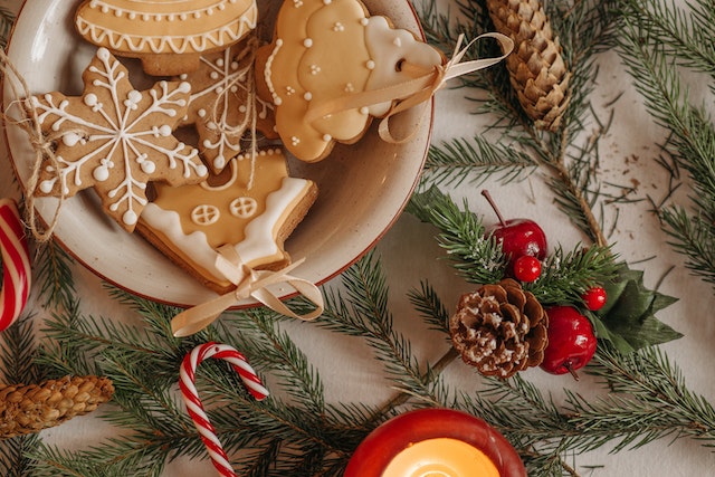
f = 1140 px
- Give me the width of the pine cone near 499,328, please. Measure in cm. Tell me briefly.
- Probably around 4.6 cm.
- Measured side to side, is the iced gingerbread cookie near 115,140 larger than 12 cm? (Y/N)
- N
- Before I go further, how long is the beige ribbon near 412,86 in cm? Tell me briefly.
- Looks like 9.8 cm.
- wondering how long the fir sprig near 494,261 is
Measure in cm. Tell me briefly.
- 10.0 cm or so.
